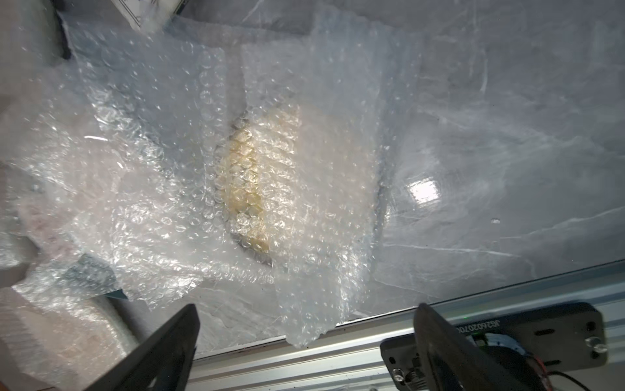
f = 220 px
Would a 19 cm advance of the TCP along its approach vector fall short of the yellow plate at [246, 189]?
No.
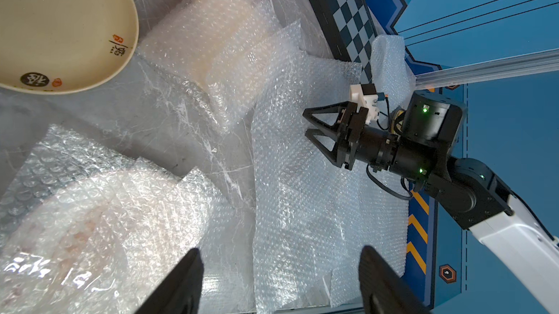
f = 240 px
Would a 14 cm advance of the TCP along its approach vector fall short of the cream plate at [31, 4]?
Yes.
